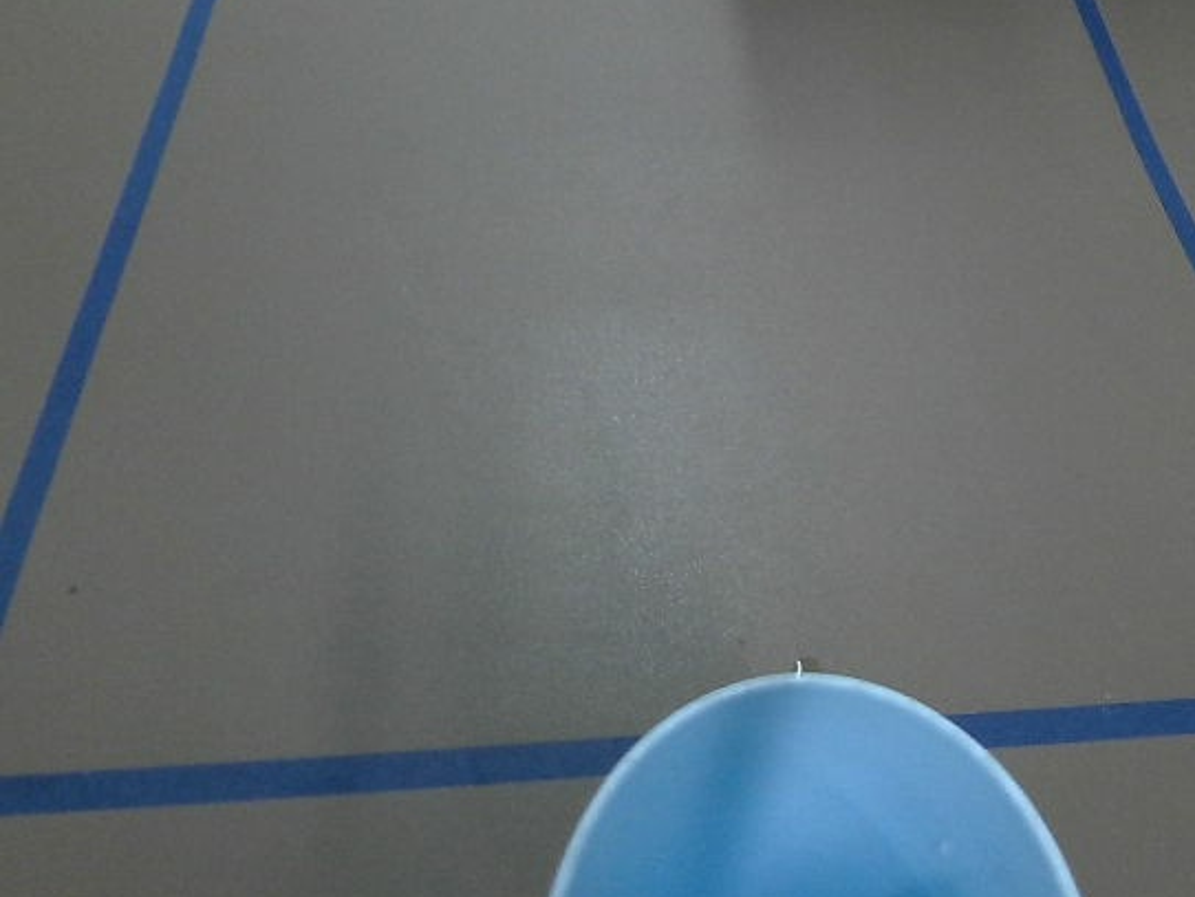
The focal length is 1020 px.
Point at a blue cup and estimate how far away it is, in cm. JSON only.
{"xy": [728, 843], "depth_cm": 18.3}
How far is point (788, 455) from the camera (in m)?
0.32
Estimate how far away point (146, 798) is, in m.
0.25
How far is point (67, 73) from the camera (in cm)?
40.2
